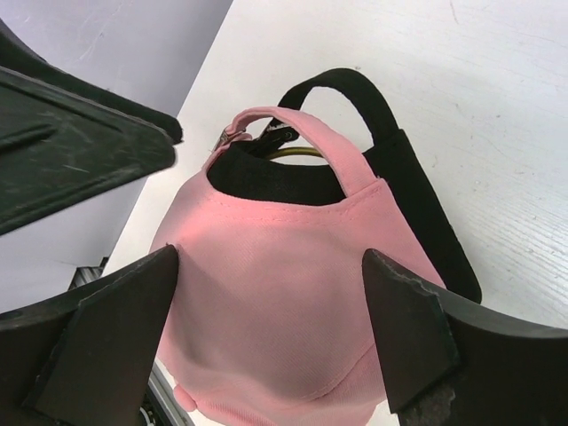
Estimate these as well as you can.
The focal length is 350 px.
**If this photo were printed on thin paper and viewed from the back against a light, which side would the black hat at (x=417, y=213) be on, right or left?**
left

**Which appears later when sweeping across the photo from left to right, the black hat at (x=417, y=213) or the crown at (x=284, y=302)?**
the black hat

